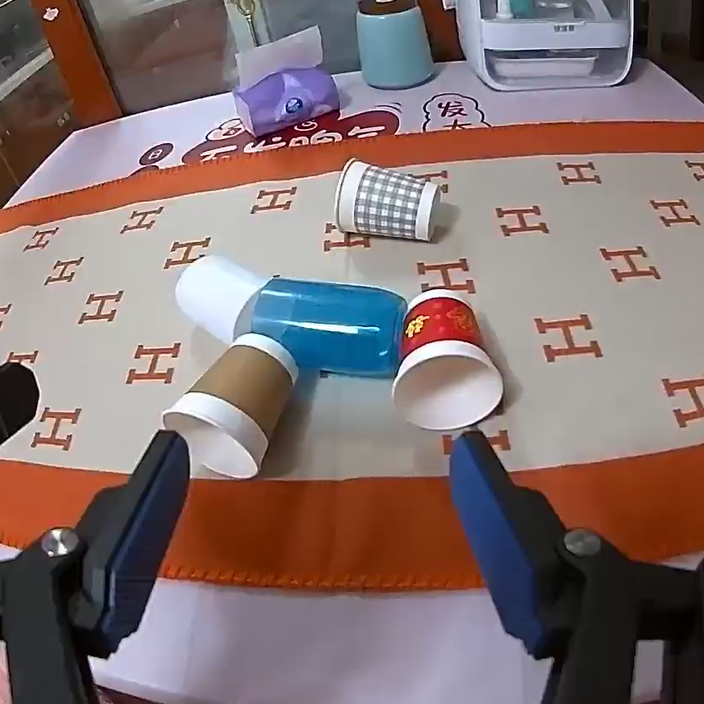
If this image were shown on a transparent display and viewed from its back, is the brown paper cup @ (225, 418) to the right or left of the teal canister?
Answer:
right
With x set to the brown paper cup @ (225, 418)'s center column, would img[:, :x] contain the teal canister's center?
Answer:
no
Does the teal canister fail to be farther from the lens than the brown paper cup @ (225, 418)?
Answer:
no
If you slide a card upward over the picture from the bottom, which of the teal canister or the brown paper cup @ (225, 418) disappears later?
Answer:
the teal canister
